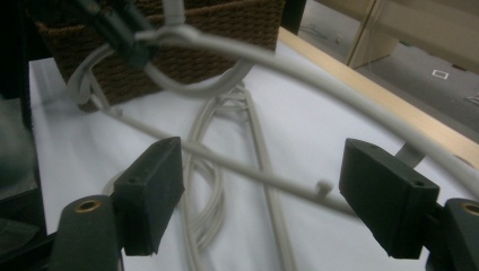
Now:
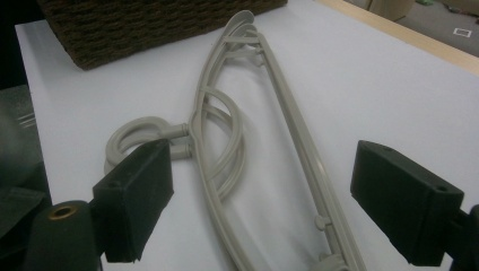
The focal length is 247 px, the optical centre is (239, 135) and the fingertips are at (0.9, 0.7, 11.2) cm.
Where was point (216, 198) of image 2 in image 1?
[195, 250]
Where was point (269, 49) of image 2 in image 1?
[253, 107]
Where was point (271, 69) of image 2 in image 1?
[252, 126]
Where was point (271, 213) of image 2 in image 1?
[242, 266]
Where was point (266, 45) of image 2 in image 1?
[251, 103]
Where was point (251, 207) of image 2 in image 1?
[226, 258]
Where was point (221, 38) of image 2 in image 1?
[213, 90]
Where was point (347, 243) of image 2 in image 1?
out of view
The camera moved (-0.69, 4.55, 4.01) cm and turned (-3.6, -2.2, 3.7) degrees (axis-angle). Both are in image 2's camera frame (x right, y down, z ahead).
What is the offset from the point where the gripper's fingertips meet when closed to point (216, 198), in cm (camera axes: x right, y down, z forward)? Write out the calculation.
Match in image 1: (195, 250)
Lens distortion: small
With the camera's turn undone = (195, 250) rotated by (3.6, 2.2, -3.7) degrees = (213, 233)
Shift in y = 233 - 198 = 35 px
Pixels from centre = 233 - 135 = 98 px
Depth = (focal length * move down - pixels from centre * move ahead) / shift = (247 * 4.55 - 98 * 4.01) / 35 = (1123.85 - 392.98) / 35 = 730.87 / 35 = 20.9 cm
Right of the camera = (x - centre x) * depth / focal length = (216 - 239) * 20.9 / 247 = -1.9 cm
Down from the camera = (y - centre y) * depth / focal length = (198 - 135) * 20.9 / 247 = 5.3 cm
From the fingertips = (right, down, depth) - fingertips = (-1.9, 5.3, 20.9) - (0.9, 0.7, 11.2) = (-2.8, 4.6, 9.7) cm
Would the fingertips close on that exact spot? no
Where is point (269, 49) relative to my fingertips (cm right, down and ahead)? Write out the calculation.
Match in image 1: (253, 107)
Lens distortion: small
With the camera's turn undone = (253, 107) rotated by (3.6, 2.2, -3.7) degrees = (260, 90)
Shift in y = 90 - 49 = 41 px
Pixels from centre = 90 - 135 = -45 px
Depth = (focal length * move down - pixels from centre * move ahead) / shift = (247 * 4.55 - (-45) * 4.01) / 41 = (1123.85 - (-180.45)) / 41 = 1304.3 / 41 = 31.8 cm
Right of the camera ≈ 3.9 cm
Down from the camera ≈ -11.2 cm
From the fingertips = (right, down, depth) - fingertips = (3.9, -11.2, 31.8) - (0.9, 0.7, 11.2) = (3.0, -11.9, 20.6) cm
Would the fingertips close on that exact spot? no
